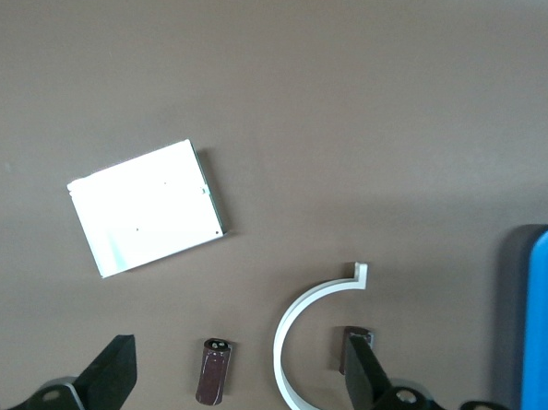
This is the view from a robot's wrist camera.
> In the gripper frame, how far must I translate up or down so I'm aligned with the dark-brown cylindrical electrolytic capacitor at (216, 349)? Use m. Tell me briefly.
Move 0.091 metres down.
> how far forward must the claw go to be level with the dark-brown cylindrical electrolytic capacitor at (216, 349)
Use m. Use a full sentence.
In the gripper's forward direction, the gap from the tips to the dark-brown cylindrical electrolytic capacitor at (216, 349) measures 0.202 metres.
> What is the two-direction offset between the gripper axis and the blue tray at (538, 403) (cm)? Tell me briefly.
You'd move 30.8 centimetres to the right and 15.5 centimetres down.
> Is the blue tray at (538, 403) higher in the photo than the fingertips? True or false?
False.
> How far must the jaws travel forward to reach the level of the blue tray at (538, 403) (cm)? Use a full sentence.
Along the gripper's pointing direction, the blue tray at (538, 403) lies ahead of the fingertips by 20.9 centimetres.
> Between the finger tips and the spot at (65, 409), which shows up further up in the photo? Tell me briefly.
In the photo, the finger tips appear further up.
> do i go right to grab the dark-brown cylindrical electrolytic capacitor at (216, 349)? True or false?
False.
